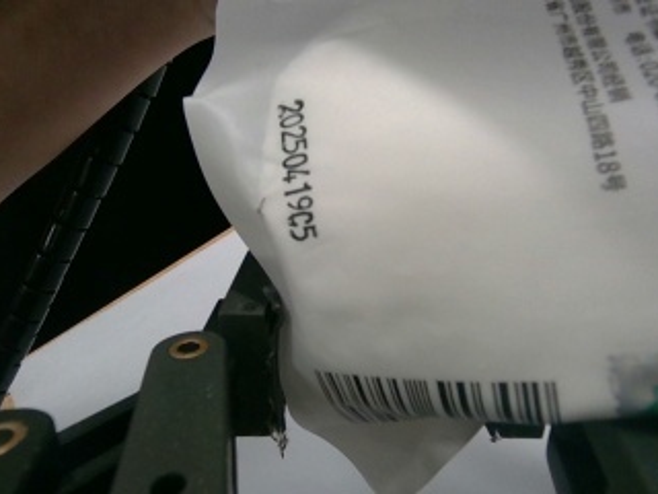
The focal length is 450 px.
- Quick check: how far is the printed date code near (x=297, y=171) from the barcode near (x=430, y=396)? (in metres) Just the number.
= 0.038
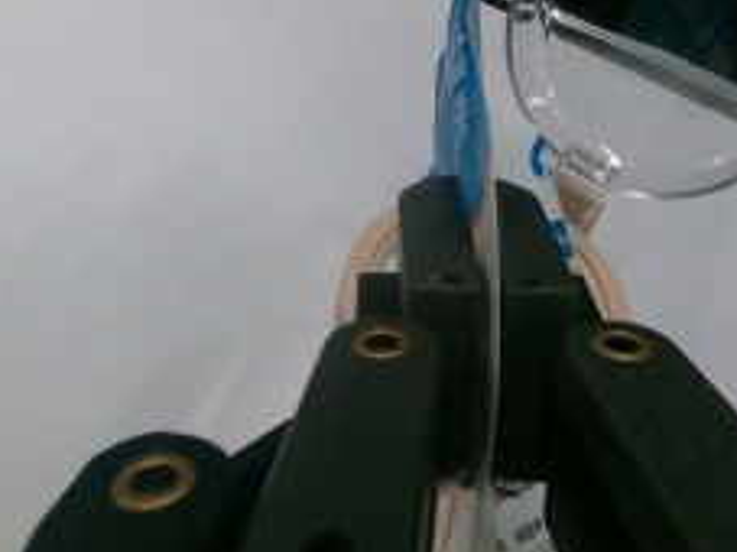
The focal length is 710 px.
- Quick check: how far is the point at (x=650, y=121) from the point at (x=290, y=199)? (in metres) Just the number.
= 0.175
